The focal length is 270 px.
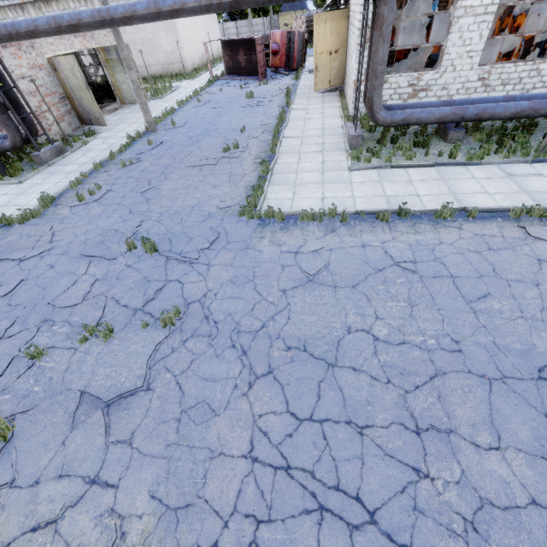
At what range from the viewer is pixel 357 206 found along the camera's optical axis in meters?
8.61

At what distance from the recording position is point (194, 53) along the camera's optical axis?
34031 mm

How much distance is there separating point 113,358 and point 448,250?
26.1 feet

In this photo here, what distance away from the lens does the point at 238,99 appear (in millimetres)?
20922

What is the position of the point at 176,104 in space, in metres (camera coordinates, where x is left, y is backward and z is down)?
(7.76, -21.89, -13.51)

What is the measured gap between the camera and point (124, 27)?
30.4m

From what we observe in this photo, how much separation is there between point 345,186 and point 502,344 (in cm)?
657

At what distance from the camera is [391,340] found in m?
5.18

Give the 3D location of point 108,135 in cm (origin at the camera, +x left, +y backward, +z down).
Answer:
(1043, -1725, -871)

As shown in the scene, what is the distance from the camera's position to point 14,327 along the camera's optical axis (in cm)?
629

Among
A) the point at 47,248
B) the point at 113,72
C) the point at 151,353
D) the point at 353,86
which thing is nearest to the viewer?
the point at 151,353

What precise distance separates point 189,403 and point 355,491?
2836 millimetres

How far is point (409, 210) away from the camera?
769 cm

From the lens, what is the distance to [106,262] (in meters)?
7.82

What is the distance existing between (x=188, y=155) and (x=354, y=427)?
13.5m

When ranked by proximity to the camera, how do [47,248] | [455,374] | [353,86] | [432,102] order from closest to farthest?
[455,374] < [47,248] < [432,102] < [353,86]

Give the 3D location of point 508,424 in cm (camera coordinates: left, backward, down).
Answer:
(-345, -402, 222)

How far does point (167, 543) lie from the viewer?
11.4 feet

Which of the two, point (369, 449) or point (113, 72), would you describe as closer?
point (369, 449)

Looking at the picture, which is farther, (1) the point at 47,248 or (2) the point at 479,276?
(1) the point at 47,248

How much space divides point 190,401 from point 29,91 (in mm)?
21431

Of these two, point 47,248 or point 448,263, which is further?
point 47,248

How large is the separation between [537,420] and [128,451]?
617 centimetres
